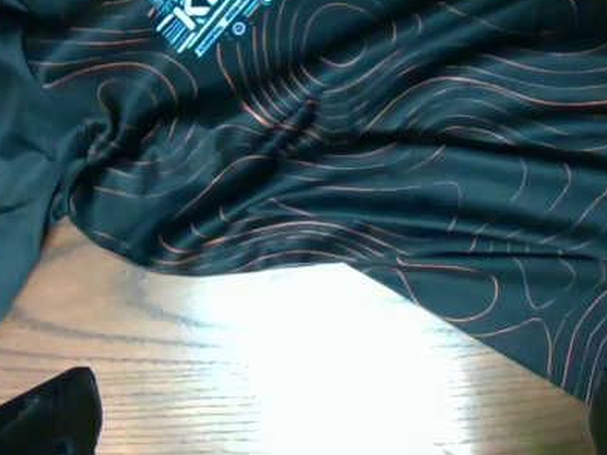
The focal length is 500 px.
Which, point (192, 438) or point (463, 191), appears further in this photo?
point (192, 438)

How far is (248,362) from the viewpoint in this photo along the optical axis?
1.062 ft

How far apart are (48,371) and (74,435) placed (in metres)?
0.291

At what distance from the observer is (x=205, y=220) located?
290 millimetres

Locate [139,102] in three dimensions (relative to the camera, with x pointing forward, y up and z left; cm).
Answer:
(29.2, 7.2, 9.3)

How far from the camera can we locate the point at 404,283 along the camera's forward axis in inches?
11.69

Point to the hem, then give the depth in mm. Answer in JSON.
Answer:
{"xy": [391, 286], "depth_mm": 299}

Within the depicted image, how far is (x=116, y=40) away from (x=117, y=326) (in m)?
0.175

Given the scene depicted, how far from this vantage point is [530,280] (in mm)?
284

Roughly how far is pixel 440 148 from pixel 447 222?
0.137 feet

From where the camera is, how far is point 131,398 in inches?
13.42

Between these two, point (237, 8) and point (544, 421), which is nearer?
point (237, 8)

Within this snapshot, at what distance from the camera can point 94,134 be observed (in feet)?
0.986

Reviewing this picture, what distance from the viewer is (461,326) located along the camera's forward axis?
0.976 ft

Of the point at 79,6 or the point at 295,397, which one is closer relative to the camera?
the point at 79,6

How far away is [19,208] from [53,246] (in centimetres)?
3.0

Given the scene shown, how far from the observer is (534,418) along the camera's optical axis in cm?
30.3

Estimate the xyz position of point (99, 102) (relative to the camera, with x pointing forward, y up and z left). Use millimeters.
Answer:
(293, 72, 116)
